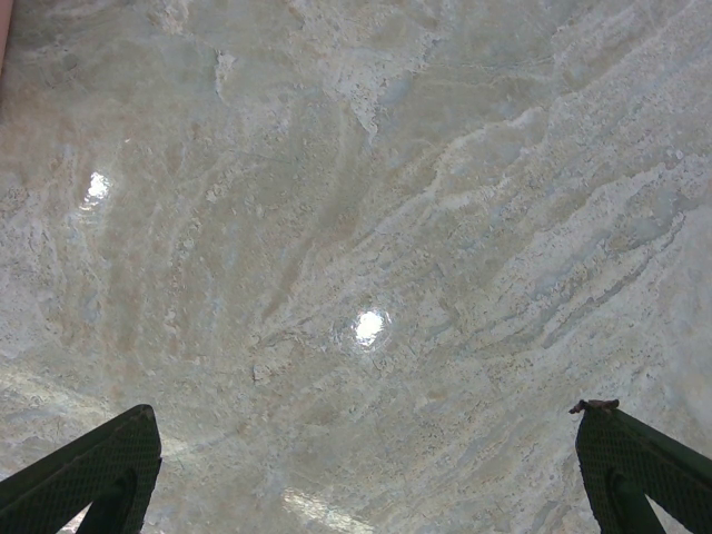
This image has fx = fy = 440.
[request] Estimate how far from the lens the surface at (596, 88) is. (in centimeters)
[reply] 27.0cm
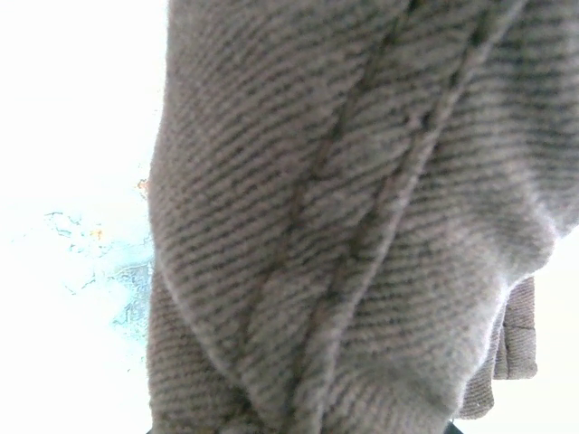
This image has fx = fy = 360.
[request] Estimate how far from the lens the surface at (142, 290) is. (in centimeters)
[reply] 10.4cm
